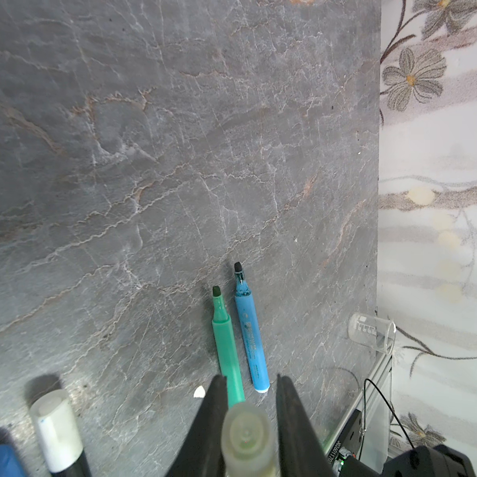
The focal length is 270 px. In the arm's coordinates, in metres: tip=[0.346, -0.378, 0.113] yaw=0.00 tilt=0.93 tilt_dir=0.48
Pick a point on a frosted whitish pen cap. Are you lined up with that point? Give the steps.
Frosted whitish pen cap: pixel (51, 413)
Going straight down, the gripper lands at: (123, 318)
Error right in the image ≈ -0.039 m
Error up in the image ≈ -0.028 m
Image right, in the arm's axes = (cos(yaw), sin(yaw)) = (cos(0.00), sin(0.00)) = (1.000, 0.000)
Image up, in the arm's axes = (-sin(yaw), cos(yaw)) = (0.000, 1.000)
Move = error right * image right + error up * image up = -0.039 * (1.000, 0.000) + (-0.028) * (0.000, 1.000) = (-0.039, -0.028) m
Target = tip + move = (0.346, -0.378) + (-0.039, -0.028) = (0.307, -0.406) m
Length of the move = sqrt((-0.039)^2 + (-0.028)^2) = 0.048 m
Lined up (within 0.02 m)? 0.048 >= 0.02, so no
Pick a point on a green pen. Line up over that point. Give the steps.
Green pen: pixel (223, 323)
Going straight down, the gripper lands at: (123, 318)
Error right in the image ≈ 0.067 m
Error up in the image ≈ -0.020 m
Image right, in the arm's axes = (cos(yaw), sin(yaw)) = (cos(0.00), sin(0.00)) = (1.000, 0.000)
Image up, in the arm's axes = (-sin(yaw), cos(yaw)) = (0.000, 1.000)
Move = error right * image right + error up * image up = 0.067 * (1.000, 0.000) + (-0.020) * (0.000, 1.000) = (0.067, -0.020) m
Target = tip + move = (0.346, -0.378) + (0.067, -0.020) = (0.413, -0.398) m
Length of the move = sqrt(0.067^2 + (-0.020)^2) = 0.070 m
Lined up before the move (within 0.02 m)? 0.070 >= 0.02, so no
